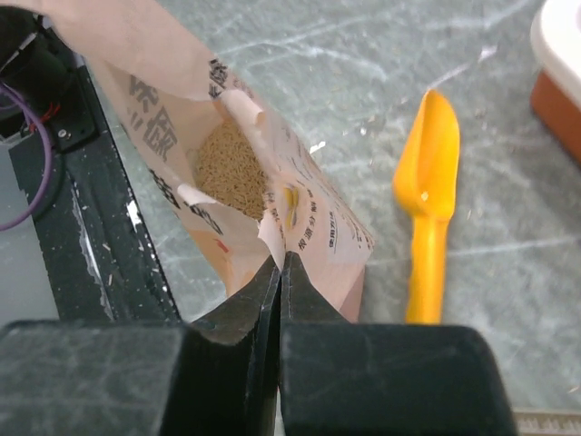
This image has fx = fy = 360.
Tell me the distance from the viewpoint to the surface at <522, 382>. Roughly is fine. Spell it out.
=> Two hundred ninety-two millimetres
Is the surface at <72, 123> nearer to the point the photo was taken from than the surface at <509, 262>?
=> No
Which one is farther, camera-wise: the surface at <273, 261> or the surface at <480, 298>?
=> The surface at <480, 298>
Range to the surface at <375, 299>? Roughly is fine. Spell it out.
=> Three hundred twenty-nine millimetres
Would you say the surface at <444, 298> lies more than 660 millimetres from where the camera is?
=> No
